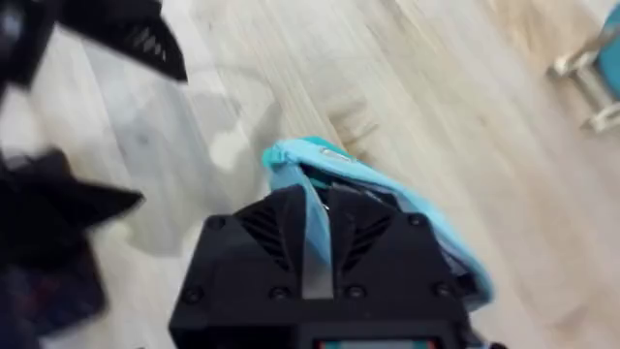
depth of the surface at [103, 311] - 356 millimetres
lens-to-surface at [36, 146] distance - 410 millimetres
the surface at [149, 285] depth value - 363 millimetres
range to the surface at [307, 269] - 357 millimetres
range to the surface at [171, 272] - 365 millimetres
distance from the surface at [149, 285] to the surface at [36, 146] - 217 millimetres
